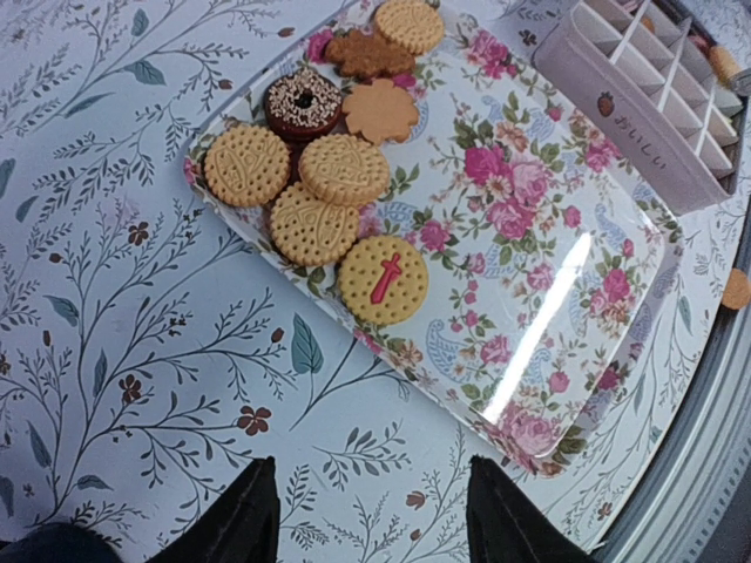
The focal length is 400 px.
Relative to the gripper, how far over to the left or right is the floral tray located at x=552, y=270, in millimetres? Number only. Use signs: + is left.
-112
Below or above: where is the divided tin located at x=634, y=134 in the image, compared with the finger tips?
above
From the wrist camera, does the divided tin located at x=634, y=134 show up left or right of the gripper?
right
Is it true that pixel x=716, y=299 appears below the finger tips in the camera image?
no
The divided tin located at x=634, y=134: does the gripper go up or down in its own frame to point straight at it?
up
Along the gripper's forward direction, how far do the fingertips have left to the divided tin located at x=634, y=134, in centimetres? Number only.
19.0
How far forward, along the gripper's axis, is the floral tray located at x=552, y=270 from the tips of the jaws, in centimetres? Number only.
15.0
